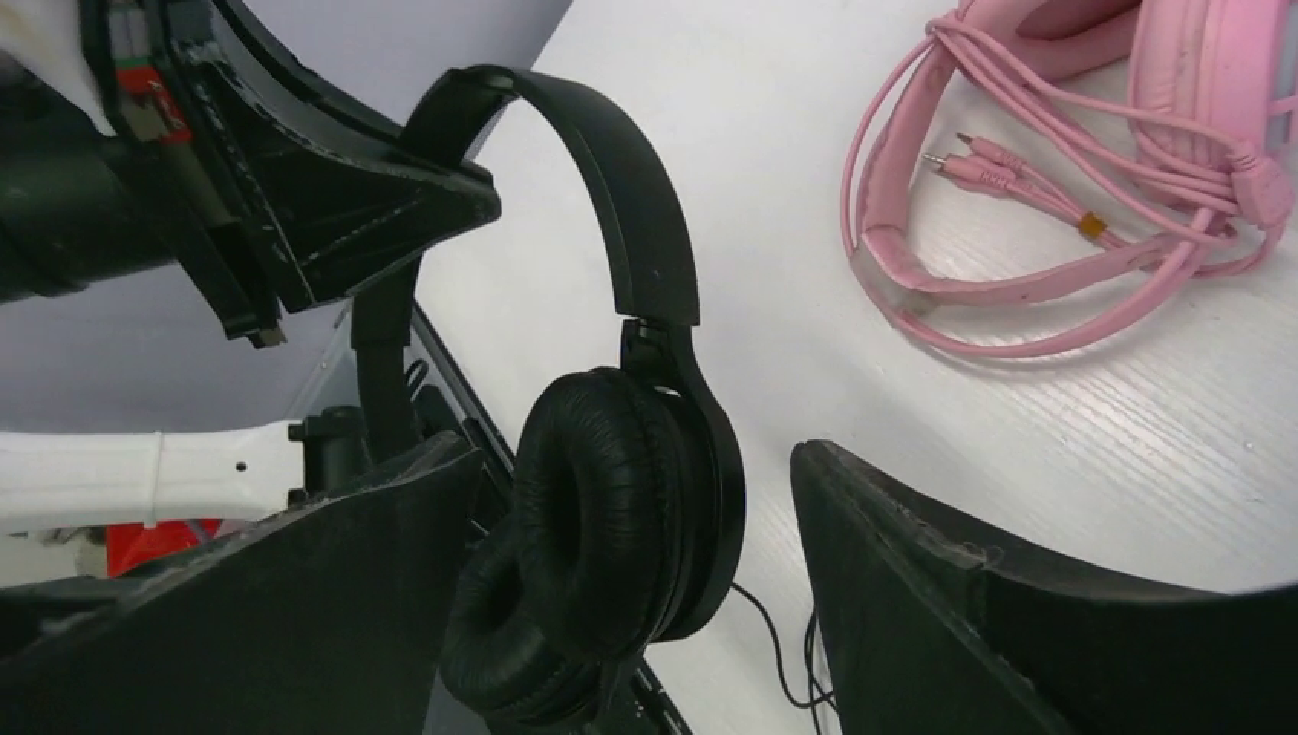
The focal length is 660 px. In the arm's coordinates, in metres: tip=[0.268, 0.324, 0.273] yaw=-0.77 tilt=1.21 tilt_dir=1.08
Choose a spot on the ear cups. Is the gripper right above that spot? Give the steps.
Ear cups: pixel (603, 529)
Spot straight below the gripper: (632, 445)
Offset right in the image ≈ -0.008 m
Offset up in the image ≈ -0.019 m
Image right, in the arm's axes = (cos(yaw), sin(yaw)) = (cos(-0.77), sin(-0.77)) = (0.718, -0.696)
Image up, in the arm's axes = (-sin(yaw), cos(yaw)) = (0.696, 0.718)
Move = offset right × image right + offset up × image up = -0.008 × (0.718, -0.696) + (-0.019) × (0.696, 0.718) = (-0.019, -0.008) m
New position = tip + move = (0.268, 0.324) + (-0.019, -0.008) = (0.249, 0.316) m
Distance to move = √((-0.019)² + (-0.008)²) = 0.021 m
Lined up (within 0.02 m)? 0.021 ≥ 0.02, so no
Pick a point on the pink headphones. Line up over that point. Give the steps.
Pink headphones: pixel (1193, 94)
Spot straight below the gripper: (632, 445)
Offset right in the image ≈ 0.128 m
Offset up in the image ≈ 0.137 m
Image right, in the arm's axes = (cos(yaw), sin(yaw)) = (cos(-0.77), sin(-0.77)) = (0.718, -0.696)
Image up, in the arm's axes = (-sin(yaw), cos(yaw)) = (0.696, 0.718)
Move = offset right × image right + offset up × image up = 0.128 × (0.718, -0.696) + 0.137 × (0.696, 0.718) = (0.187, 0.009) m
New position = tip + move = (0.268, 0.324) + (0.187, 0.009) = (0.455, 0.333) m
Distance to move = √(0.187² + 0.009²) = 0.187 m
Lined up to begin with (within 0.02 m)? 0.187 ≥ 0.02, so no
